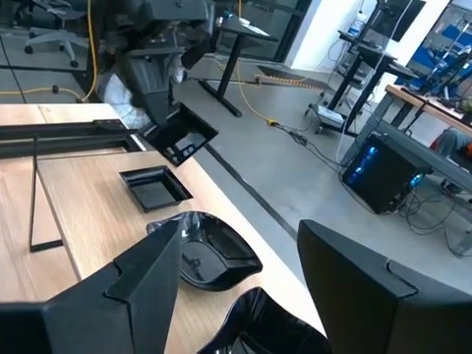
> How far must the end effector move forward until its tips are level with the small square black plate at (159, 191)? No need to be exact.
about 23 cm
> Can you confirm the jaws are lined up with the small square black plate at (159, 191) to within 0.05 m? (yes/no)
no
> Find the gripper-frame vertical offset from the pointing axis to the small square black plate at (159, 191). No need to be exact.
down 8 cm
